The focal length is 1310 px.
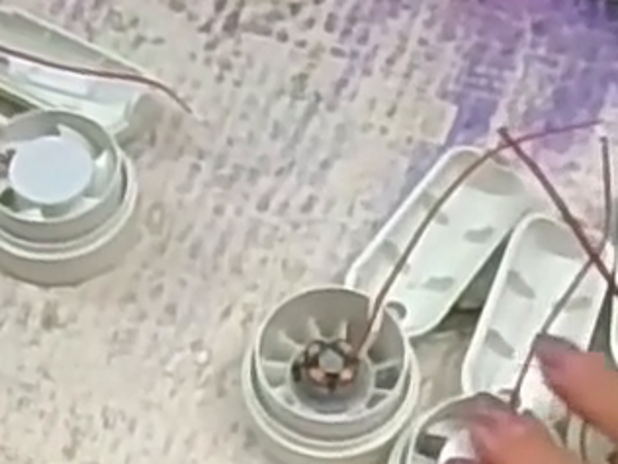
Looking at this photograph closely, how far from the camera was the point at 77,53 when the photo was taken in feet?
1.377

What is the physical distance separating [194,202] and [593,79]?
13.7 cm

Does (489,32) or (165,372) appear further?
(489,32)

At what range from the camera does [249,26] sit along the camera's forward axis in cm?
44.8

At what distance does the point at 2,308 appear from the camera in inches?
15.01

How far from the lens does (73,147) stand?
38.5cm

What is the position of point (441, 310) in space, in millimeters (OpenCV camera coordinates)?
(38, 22, 375)

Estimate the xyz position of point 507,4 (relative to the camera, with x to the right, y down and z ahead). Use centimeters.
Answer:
(6.9, -7.9, 45.7)

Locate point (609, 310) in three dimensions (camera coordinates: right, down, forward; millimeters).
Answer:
(84, 22, 371)

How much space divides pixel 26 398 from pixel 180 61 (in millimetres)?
131

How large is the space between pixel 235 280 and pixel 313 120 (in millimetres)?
66

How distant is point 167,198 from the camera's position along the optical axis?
0.407 meters

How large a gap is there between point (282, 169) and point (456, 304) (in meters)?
0.073

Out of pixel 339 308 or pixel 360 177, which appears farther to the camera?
pixel 360 177

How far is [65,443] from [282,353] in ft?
0.214

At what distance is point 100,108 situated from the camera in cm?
41.7

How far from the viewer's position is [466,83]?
1.435 ft

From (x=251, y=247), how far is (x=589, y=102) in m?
0.121

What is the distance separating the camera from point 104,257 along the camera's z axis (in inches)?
15.44

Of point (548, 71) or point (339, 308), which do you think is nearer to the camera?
point (339, 308)

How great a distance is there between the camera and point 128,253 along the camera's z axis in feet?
1.294
